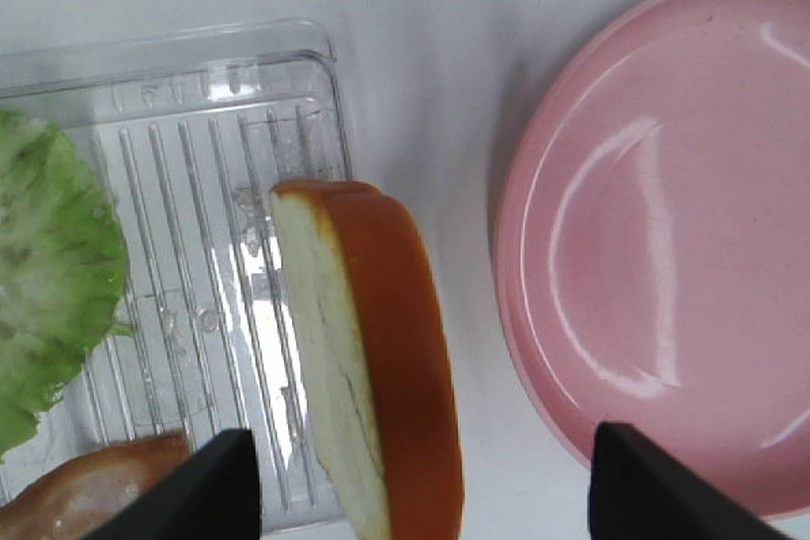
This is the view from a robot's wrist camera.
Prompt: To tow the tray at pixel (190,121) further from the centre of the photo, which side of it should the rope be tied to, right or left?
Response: Left.

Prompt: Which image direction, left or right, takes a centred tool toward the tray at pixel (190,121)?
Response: Left.

